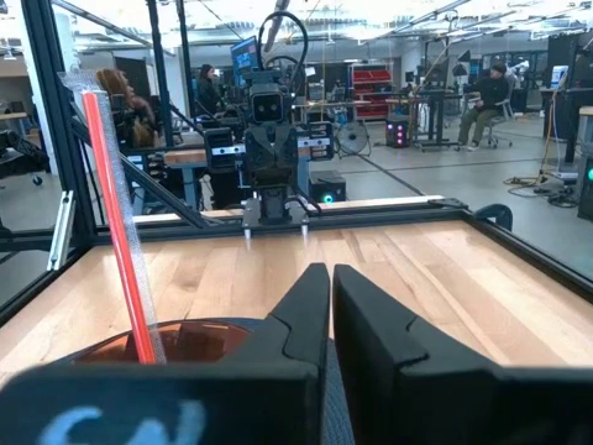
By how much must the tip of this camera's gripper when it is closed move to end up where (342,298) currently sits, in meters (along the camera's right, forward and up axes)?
(0.001, -0.018, 0.001)

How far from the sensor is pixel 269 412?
0.111 feet

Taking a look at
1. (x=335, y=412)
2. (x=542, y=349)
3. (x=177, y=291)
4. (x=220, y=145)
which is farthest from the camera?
(x=220, y=145)

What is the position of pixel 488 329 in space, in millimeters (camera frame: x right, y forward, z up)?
(186, 389, -104)

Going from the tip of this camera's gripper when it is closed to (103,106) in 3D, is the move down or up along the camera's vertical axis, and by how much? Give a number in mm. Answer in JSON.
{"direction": "up", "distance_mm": 64}

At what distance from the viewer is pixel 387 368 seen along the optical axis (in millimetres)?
65

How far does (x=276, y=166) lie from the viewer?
580 mm

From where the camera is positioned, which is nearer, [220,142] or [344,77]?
[220,142]

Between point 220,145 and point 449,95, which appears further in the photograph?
point 449,95

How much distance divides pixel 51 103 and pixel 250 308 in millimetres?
469

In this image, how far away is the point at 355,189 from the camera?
3.135 meters

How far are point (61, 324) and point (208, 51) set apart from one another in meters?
3.956

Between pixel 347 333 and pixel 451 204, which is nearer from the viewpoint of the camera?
pixel 347 333

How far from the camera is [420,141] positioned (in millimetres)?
4415

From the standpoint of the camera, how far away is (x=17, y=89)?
360.6 cm

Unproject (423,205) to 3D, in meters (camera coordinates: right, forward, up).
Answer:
(0.234, 0.743, 0.031)

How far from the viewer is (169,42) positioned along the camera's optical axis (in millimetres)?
3280

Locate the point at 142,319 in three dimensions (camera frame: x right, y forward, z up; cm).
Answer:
(-6.0, 15.6, -3.8)

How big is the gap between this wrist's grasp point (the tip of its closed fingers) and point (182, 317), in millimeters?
381

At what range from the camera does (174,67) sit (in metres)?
3.212

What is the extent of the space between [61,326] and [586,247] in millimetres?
2489

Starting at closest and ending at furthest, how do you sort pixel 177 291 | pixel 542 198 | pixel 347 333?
pixel 347 333 < pixel 177 291 < pixel 542 198

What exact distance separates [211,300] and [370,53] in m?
4.208

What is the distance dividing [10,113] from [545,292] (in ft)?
14.145

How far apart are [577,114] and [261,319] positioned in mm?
3351

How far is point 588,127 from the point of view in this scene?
277.1 cm

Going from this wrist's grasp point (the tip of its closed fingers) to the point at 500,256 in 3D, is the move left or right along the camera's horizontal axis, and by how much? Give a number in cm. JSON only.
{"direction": "right", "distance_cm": 27.1}
